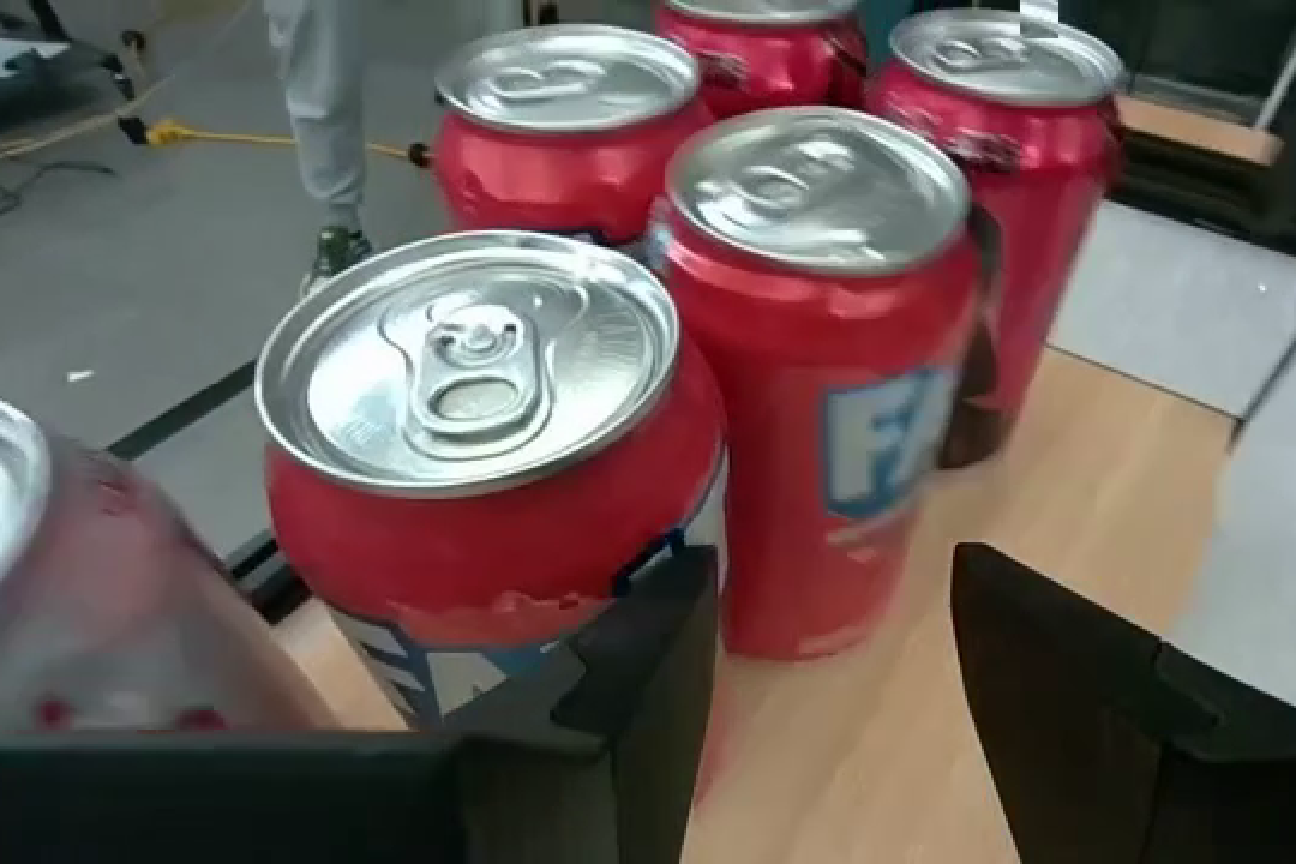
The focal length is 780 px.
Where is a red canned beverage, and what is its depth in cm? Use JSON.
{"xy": [812, 253], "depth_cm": 12.1}
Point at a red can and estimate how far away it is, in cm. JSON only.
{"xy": [781, 49], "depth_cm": 19.4}
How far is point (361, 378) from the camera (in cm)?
10.1
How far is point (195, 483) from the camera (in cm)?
138.8
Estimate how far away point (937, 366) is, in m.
0.136
